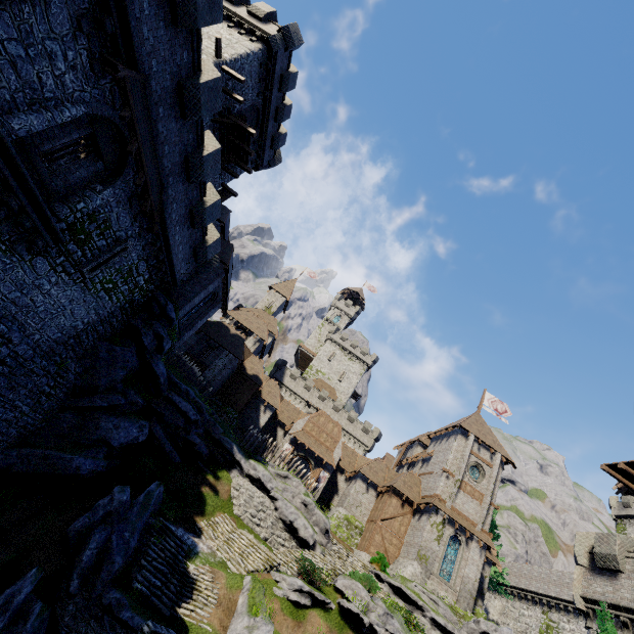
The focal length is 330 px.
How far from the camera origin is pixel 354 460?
41476 mm

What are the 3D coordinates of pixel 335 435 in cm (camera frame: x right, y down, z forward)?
(222, 1393, 3884)

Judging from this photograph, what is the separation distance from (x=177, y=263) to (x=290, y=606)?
20.5 metres

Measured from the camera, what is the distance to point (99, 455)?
17.9m

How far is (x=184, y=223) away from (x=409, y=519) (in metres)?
34.3

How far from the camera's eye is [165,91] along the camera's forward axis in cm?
1156

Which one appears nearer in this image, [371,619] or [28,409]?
[28,409]

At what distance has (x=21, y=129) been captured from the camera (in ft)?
29.1

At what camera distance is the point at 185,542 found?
59.6 feet

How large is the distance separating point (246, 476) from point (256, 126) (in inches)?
1151

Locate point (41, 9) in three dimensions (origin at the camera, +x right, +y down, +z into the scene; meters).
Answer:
(-6.72, -7.49, 7.89)

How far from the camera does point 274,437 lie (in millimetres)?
39833

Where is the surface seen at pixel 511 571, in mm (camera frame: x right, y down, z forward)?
(23281, 30359, 39458)

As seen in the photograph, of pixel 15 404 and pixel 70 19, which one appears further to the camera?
pixel 15 404

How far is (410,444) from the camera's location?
4485cm

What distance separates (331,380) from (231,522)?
41237 mm

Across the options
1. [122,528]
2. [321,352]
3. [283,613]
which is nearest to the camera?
[122,528]

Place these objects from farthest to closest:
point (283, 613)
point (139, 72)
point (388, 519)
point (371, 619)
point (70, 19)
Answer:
point (388, 519) → point (371, 619) → point (283, 613) → point (139, 72) → point (70, 19)

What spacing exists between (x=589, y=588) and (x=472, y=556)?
13.5 m

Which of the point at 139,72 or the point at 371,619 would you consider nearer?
the point at 139,72

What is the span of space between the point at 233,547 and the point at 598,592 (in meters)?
21.0

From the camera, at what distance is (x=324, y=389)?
201ft

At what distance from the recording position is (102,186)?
12.4 m
